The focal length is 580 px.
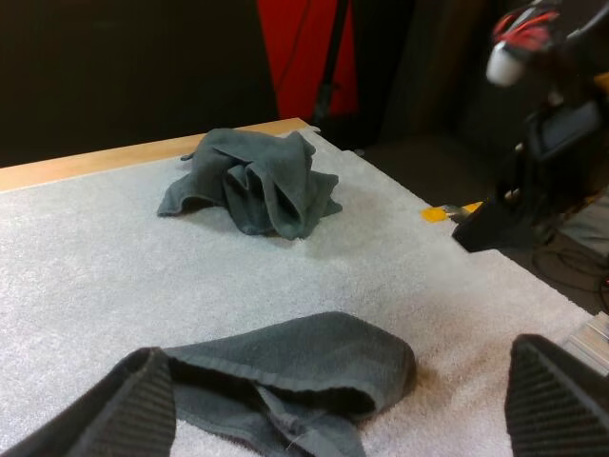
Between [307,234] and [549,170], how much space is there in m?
0.411

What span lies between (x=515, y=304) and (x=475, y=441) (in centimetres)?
22.3

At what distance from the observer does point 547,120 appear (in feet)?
1.156

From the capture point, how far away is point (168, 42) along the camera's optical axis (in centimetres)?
111.0

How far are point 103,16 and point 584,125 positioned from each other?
2.973 ft

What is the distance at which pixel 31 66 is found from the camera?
3.179 feet

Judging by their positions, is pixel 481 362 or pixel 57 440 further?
pixel 481 362

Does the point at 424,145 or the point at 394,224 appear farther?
the point at 424,145

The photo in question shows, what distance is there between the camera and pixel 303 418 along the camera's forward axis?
49.6 cm

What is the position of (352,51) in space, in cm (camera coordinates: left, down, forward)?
(-9.3, -47.9, 149.4)

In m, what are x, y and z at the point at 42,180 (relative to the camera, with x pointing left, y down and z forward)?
(0.345, -0.073, 0.736)

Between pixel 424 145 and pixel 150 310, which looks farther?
pixel 424 145

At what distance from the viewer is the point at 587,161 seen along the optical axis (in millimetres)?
342

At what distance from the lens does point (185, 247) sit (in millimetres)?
677

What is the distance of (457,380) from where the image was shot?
579 mm

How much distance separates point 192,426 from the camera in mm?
485

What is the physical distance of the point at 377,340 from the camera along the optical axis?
549 millimetres

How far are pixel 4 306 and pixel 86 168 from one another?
270mm

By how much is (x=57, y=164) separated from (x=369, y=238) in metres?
0.423

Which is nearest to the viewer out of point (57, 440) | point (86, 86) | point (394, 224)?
point (57, 440)

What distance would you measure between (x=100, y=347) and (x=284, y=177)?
0.923 feet

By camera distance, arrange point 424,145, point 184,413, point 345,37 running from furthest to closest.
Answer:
point 424,145 > point 345,37 > point 184,413

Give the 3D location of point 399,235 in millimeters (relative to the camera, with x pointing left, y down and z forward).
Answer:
(-111, -4, 776)
